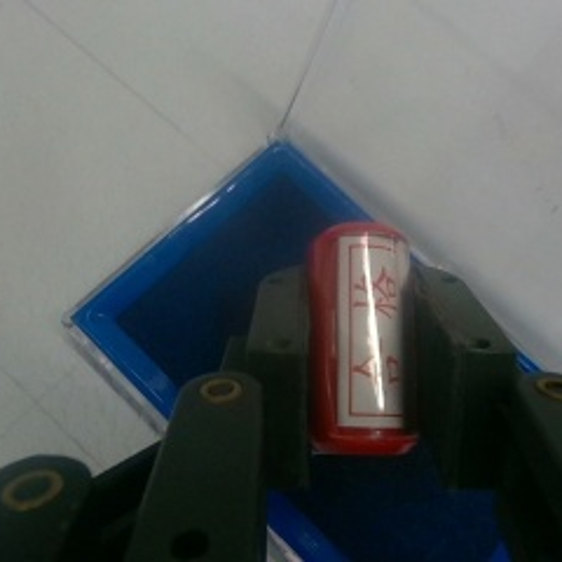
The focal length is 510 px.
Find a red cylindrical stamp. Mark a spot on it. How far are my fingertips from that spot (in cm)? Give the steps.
Where the fingertips would meet: pixel (353, 310), depth ~ 11.2 cm
Red cylindrical stamp: pixel (359, 251), depth ~ 9.6 cm
Forward = object depth - fingertip depth = 9.6 - 11.2 = -1.6 cm
Right of the fingertips ~ 0.0 cm
Down from the fingertips ~ -1.2 cm
Distance = sqrt(forward**2 + right**2 + down**2) = sqrt((-1.6)**2 + 0.0**2 + (-1.2)**2) = 2.0 cm
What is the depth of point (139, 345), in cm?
13.9
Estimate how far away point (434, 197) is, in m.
0.179
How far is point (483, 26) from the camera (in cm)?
20.3
